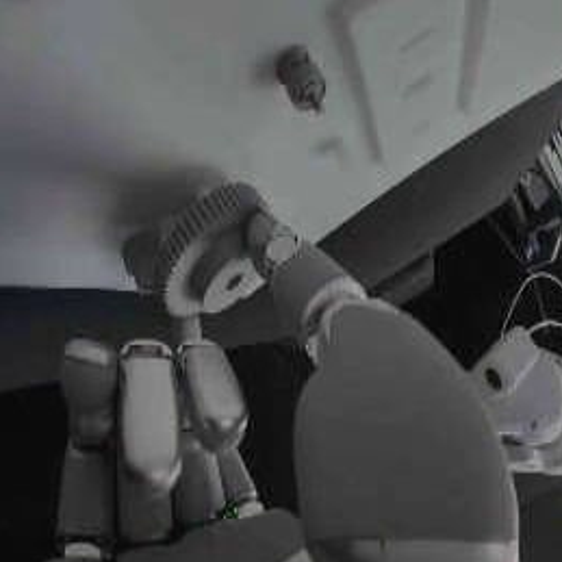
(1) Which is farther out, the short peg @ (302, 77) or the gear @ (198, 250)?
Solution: The gear.
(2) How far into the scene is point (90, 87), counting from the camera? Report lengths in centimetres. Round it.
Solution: That's 7 centimetres.
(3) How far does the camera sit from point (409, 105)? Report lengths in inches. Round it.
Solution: Somewhere near 5 inches.
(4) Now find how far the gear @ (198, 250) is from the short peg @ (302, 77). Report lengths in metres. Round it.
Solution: Around 0.07 metres.
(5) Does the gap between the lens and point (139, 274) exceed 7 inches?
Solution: no
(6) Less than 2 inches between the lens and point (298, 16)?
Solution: no
